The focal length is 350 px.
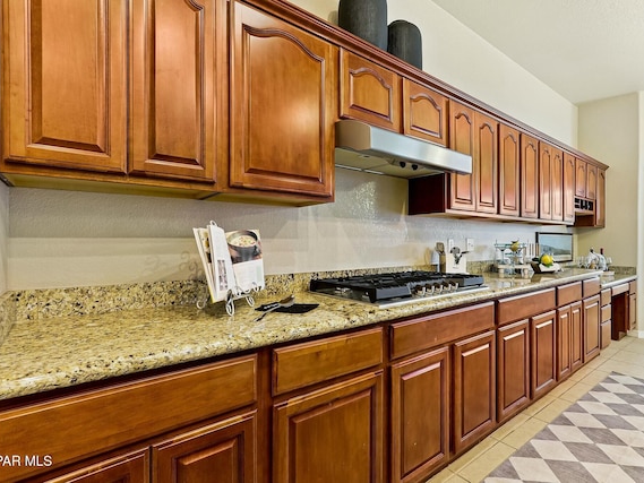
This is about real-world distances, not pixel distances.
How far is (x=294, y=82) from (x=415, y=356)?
1347mm

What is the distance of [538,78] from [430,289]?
359 cm

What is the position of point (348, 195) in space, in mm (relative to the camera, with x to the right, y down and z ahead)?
(167, -291, 2226)

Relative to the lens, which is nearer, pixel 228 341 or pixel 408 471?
pixel 228 341

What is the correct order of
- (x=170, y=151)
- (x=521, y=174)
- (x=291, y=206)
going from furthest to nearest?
(x=521, y=174)
(x=291, y=206)
(x=170, y=151)

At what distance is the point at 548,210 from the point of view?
3367 millimetres

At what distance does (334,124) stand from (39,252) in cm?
130

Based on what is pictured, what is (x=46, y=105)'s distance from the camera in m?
1.06

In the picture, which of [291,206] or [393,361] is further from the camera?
[291,206]

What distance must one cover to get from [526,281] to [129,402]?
8.55ft

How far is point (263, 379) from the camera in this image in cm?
114

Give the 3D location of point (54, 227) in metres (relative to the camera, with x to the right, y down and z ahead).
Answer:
(-0.98, -0.05, 1.35)

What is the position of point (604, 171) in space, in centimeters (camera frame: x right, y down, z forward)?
(371, -92, 451)

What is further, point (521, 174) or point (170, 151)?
point (521, 174)

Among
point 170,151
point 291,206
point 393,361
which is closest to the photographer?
point 170,151

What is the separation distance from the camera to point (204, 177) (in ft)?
4.39

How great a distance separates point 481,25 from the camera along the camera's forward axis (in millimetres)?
2972

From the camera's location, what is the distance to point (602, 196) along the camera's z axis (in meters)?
4.45

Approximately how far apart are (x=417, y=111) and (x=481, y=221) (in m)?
1.45

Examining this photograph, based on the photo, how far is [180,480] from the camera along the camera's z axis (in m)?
0.97

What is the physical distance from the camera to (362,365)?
139 cm

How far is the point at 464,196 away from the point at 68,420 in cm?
237

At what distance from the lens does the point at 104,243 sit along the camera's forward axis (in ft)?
4.71
